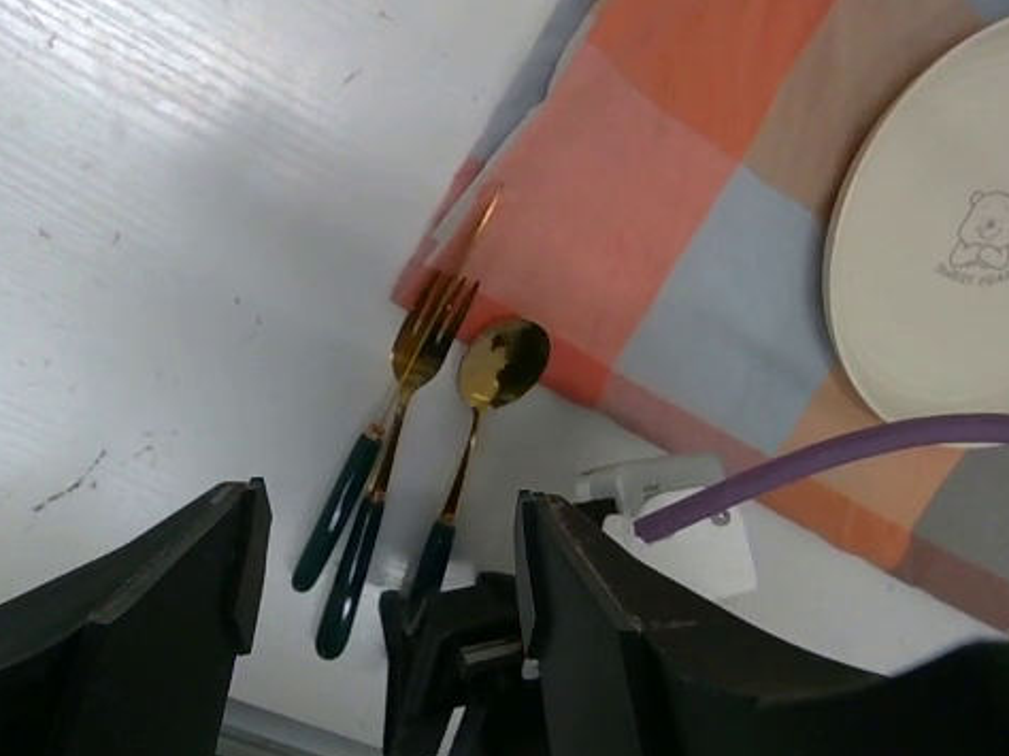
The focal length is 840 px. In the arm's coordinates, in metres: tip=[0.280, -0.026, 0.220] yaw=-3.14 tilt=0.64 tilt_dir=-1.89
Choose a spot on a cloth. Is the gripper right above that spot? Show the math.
Cloth: pixel (714, 71)
Spot straight below the gripper: (290, 316)
Error right in the image ≈ 0.175 m
Error up in the image ≈ 0.100 m
Image right, in the arm's axes = (cos(yaw), sin(yaw)) = (cos(-3.14), sin(-3.14)) = (-1.000, -0.002)
Image up, in the arm's axes = (-sin(yaw), cos(yaw)) = (0.002, -1.000)
Move = error right · image right + error up · image up = 0.175 · (-1.000, -0.002) + 0.100 · (0.002, -1.000) = (-0.175, -0.100) m
New position = tip + move = (0.280, -0.026) + (-0.175, -0.100) = (0.105, -0.126) m
Length of the move = √((-0.175)² + (-0.100)²) = 0.202 m
Lined up (within 0.02 m)? 0.202 ≥ 0.02, so no
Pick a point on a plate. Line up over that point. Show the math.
Plate: pixel (965, 220)
Spot straight below the gripper: (290, 316)
Error right in the image ≈ 0.314 m
Error up in the image ≈ 0.039 m
Image right, in the arm's axes = (cos(yaw), sin(yaw)) = (cos(-3.14), sin(-3.14)) = (-1.000, -0.002)
Image up, in the arm's axes = (-sin(yaw), cos(yaw)) = (0.002, -1.000)
Move = error right · image right + error up · image up = 0.314 · (-1.000, -0.002) + 0.039 · (0.002, -1.000) = (-0.314, -0.040) m
New position = tip + move = (0.280, -0.026) + (-0.314, -0.040) = (-0.034, -0.066) m
Length of the move = √((-0.314)² + (-0.040)²) = 0.317 m
Lined up before the move (within 0.02 m)? 0.317 ≥ 0.02, so no
